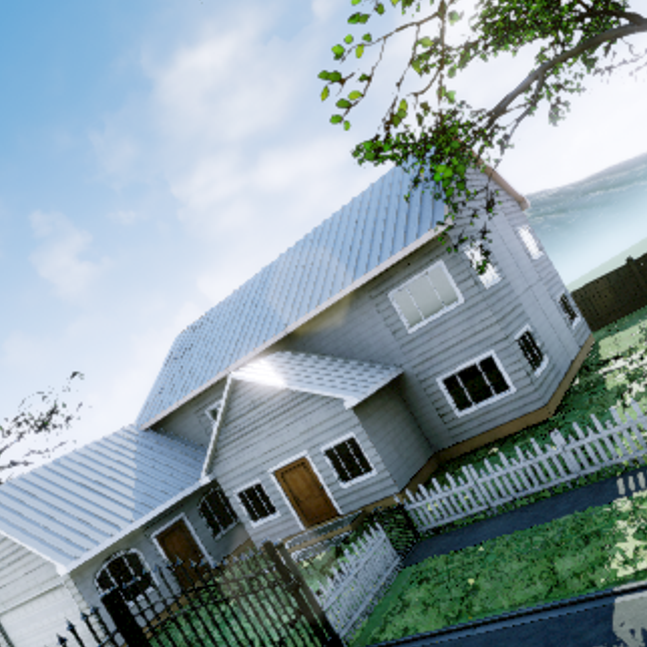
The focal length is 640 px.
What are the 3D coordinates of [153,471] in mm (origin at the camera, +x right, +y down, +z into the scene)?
(-6250, 5498, 22801)

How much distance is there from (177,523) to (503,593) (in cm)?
1426

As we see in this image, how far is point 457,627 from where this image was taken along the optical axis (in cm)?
978

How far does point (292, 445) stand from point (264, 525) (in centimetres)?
333

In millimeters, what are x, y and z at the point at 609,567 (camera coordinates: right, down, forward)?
(4117, 3555, 9032)

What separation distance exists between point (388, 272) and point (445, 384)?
3844 mm

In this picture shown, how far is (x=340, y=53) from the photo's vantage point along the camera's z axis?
1070cm

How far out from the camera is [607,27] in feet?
53.7

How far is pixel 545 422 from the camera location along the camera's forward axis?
1839 centimetres

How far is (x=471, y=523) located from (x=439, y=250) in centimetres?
831

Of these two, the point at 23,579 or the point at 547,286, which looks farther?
the point at 547,286

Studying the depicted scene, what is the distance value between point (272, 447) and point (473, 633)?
10927mm

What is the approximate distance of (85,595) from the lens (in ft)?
58.2

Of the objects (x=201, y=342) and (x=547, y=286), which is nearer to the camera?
(x=547, y=286)

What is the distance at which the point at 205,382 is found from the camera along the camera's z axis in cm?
2350

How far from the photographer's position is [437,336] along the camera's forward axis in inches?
774

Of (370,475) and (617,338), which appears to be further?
(617,338)

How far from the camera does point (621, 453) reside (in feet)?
43.1

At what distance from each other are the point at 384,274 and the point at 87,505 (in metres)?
12.1

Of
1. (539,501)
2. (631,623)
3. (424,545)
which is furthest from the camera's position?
(424,545)

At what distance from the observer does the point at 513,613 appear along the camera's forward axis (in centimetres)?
931

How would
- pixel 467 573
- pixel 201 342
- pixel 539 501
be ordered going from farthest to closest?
pixel 201 342, pixel 539 501, pixel 467 573

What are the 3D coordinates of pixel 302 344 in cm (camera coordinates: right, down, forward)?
(-75, 85, 2195)
